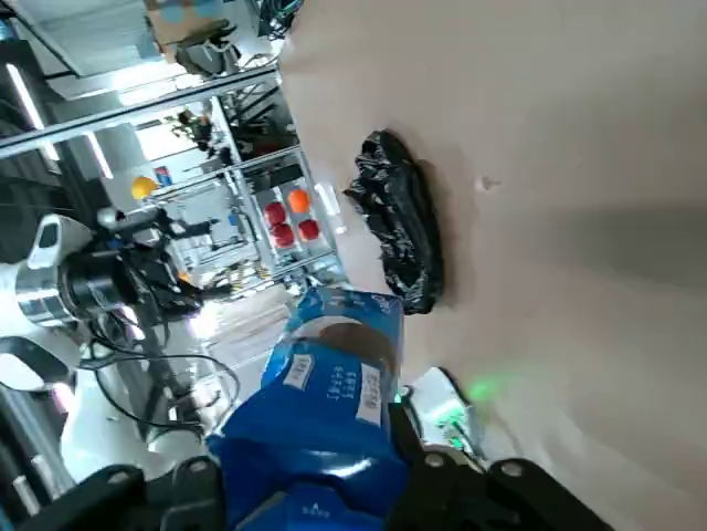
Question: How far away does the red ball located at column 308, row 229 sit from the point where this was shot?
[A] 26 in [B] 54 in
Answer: B

